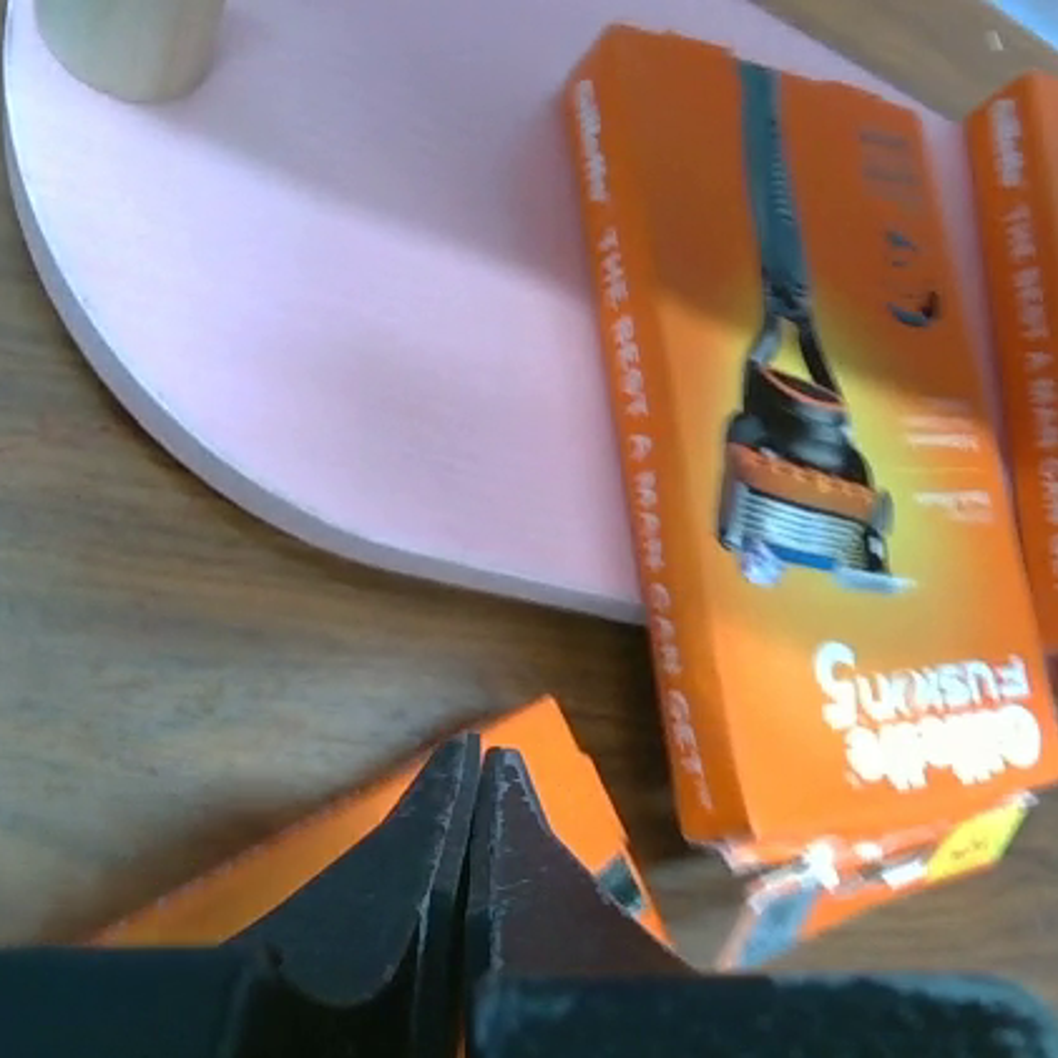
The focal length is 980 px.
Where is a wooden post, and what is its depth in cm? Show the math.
Location: (131, 49)
Endpoints: (54, 51), (212, 51)
Apparent size = 212 - 54 = 158 px
Real size ≈ 2.7 cm
Depth = focal length × real size / apparent size = 980 × 2.7 / 158 = 16.7 cm
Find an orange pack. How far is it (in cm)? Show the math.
Location: (853, 667)
Endpoints: (734, 58), (881, 833)
Apparent size = √((881 - 734)² + (833 - 58)²) = 789 px
Real size ≈ 18.1 cm
Depth = focal length × real size / apparent size = 980 × 18.1 / 789 = 22.5 cm
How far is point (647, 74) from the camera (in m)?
0.218
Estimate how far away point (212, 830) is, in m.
0.190
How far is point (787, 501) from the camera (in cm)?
20.8
